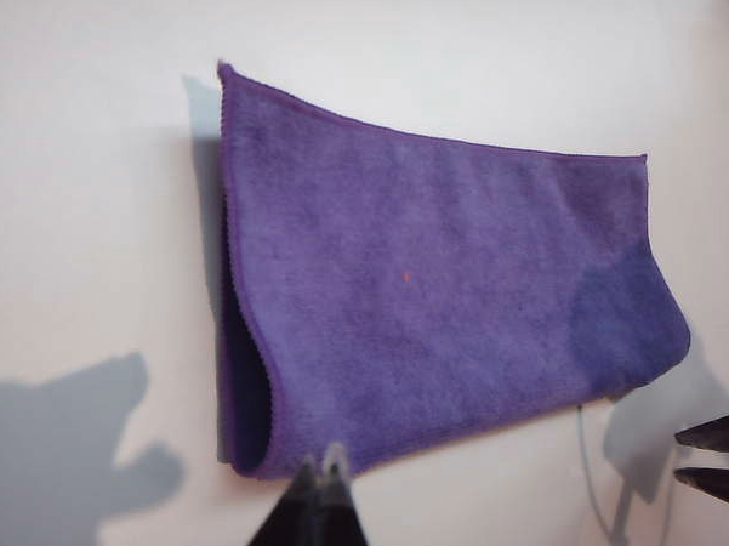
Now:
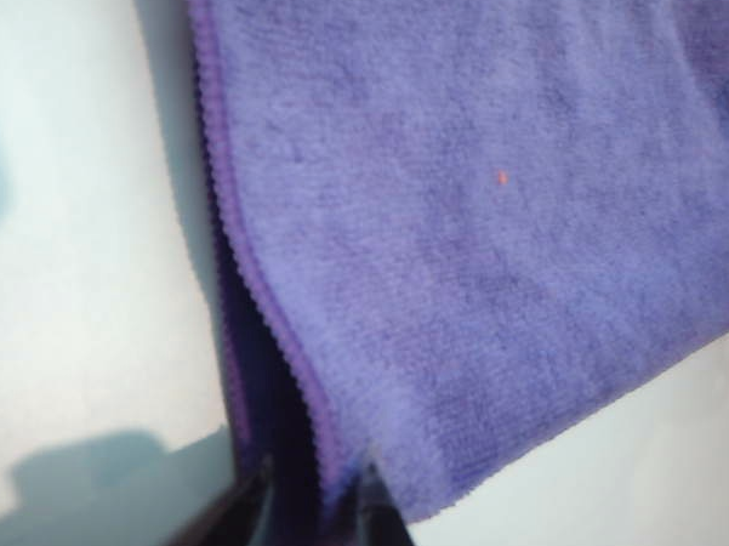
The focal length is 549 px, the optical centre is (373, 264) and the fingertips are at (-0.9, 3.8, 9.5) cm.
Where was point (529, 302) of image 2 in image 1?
[419, 357]
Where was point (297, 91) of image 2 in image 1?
[278, 221]
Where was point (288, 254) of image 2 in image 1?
[266, 306]
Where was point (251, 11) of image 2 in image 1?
[256, 182]
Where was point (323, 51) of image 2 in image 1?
[295, 200]
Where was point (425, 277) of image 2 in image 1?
[347, 332]
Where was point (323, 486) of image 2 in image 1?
[271, 441]
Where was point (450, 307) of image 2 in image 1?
[362, 353]
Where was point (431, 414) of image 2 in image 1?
[344, 416]
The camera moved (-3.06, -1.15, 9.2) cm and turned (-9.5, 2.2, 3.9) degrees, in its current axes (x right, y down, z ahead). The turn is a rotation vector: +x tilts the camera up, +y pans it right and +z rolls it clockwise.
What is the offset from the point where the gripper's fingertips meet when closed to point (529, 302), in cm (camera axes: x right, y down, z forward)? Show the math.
Match in image 1: (419, 357)
Lens distortion: small
Without the rotation = (419, 357) rotated by (9.5, -2.2, -3.9) degrees = (400, 262)
Parallax in x = 400 - 529 = -129 px
Pixels from centre = 400 - 373 = 27 px
Depth = (focal length * move right - pixels from centre * move ahead) / parallax = (549 * (-3.06) - 27 * 9.2) / (-129) = (-1679.94 - 248.4) / (-129) = -1928.34 / (-129) = 14.9 cm
Right of the camera = (x - centre x) * depth / focal length = (529 - 373) * 14.9 / 549 = 4.2 cm
Down from the camera = (y - centre y) * depth / focal length = (302 - 264) * 14.9 / 549 = 1.0 cm
From the fingertips = (right, down, depth) - fingertips = (4.2, 1.0, 14.9) - (-0.9, 3.8, 9.5) = (5.1, -2.8, 5.4) cm
Between the fingers? no
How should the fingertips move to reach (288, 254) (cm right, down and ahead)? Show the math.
Match in image 1: (266, 306)
Lens distortion: small
Without the rotation = (266, 306) rotated by (9.5, -2.2, -3.9) degrees = (244, 223)
Parallax in x = 244 - 288 = -44 px
Pixels from centre = 244 - 373 = -129 px
Depth = (focal length * move right - pixels from centre * move ahead) / parallax = (549 * (-3.06) - (-129) * 9.2) / (-44) = (-1679.94 - (-1186.8)) / (-44) = -493.14 / (-44) = 11.2 cm
Right of the camera = (x - centre x) * depth / focal length = (288 - 373) * 11.2 / 549 = -1.7 cm
Down from the camera = (y - centre y) * depth / focal length = (254 - 264) * 11.2 / 549 = -0.2 cm
From the fingertips = (right, down, depth) - fingertips = (-1.7, -0.2, 11.2) - (-0.9, 3.8, 9.5) = (-0.8, -4.0, 1.7) cm
Between the fingers? no
